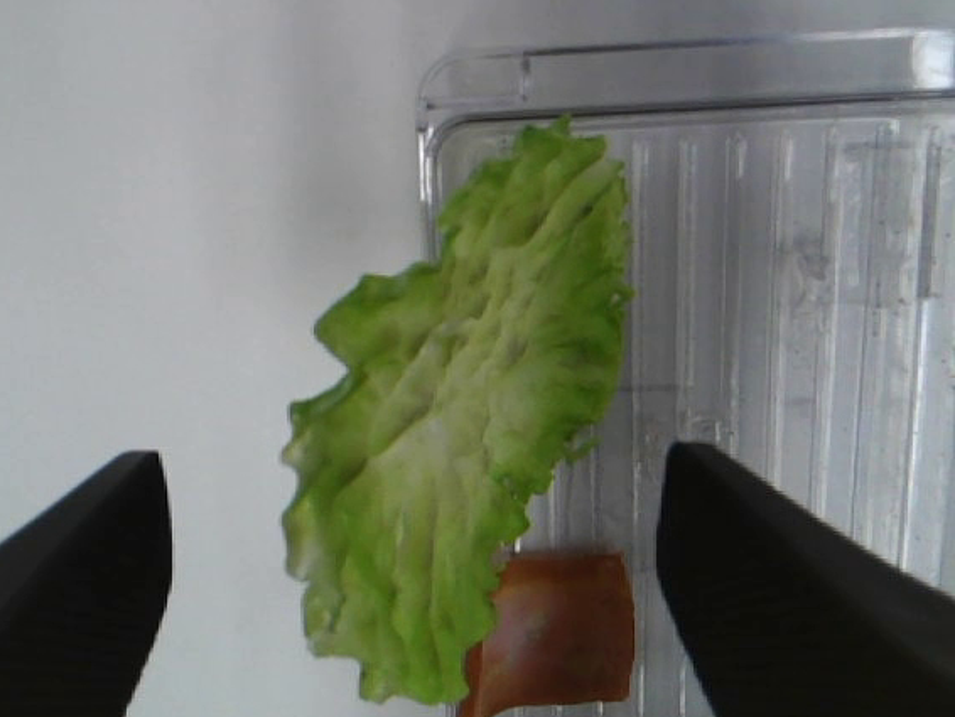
Does the end effector have to travel left to line up with the lettuce near (480,356)? No
How far is the lettuce near (480,356) beyond where the jaws currently end, along the gripper axis? Reply in plain English. Counting only the direction the gripper points, the lettuce near (480,356) is ahead of the jaw tips by 4.9 cm.
